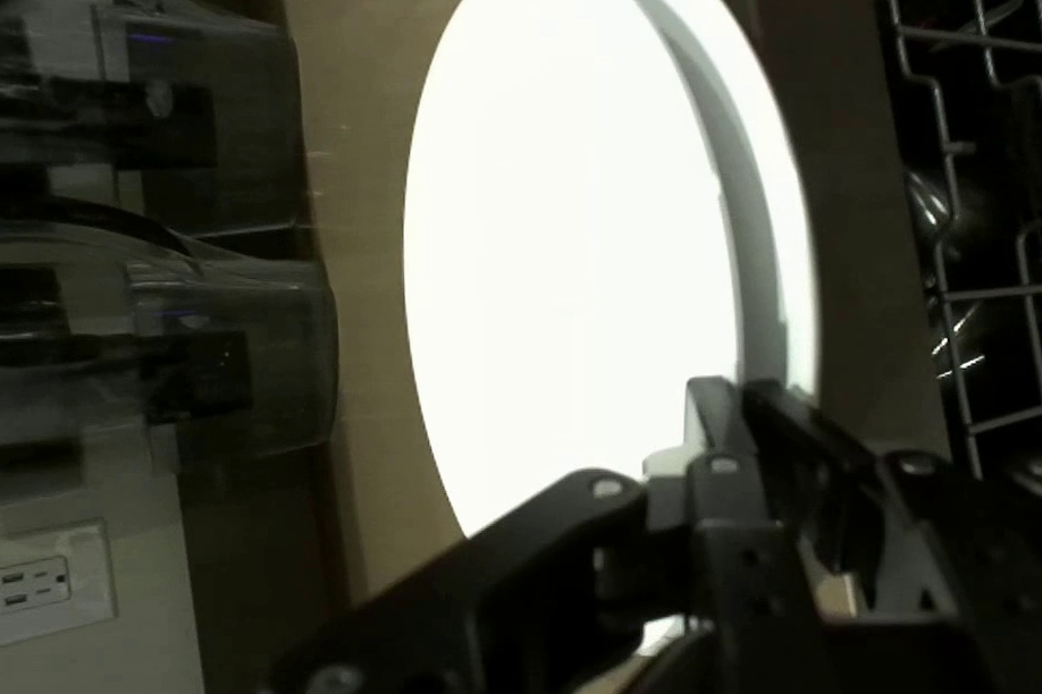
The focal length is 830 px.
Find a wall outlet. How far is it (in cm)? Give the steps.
Location: (11, 589)
Edge pixels: (1, 539), (21, 640)
Size in the image = √((21 − 1)² + (640 − 539)²) = 103 px
Real size ≈ 7.8 cm
Depth = focal length × real size ÷ size in the image = 830 × 7.8 ÷ 103 = 62.9 cm
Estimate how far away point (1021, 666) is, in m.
0.078
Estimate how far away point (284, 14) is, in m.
0.622
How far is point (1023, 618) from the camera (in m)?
0.087
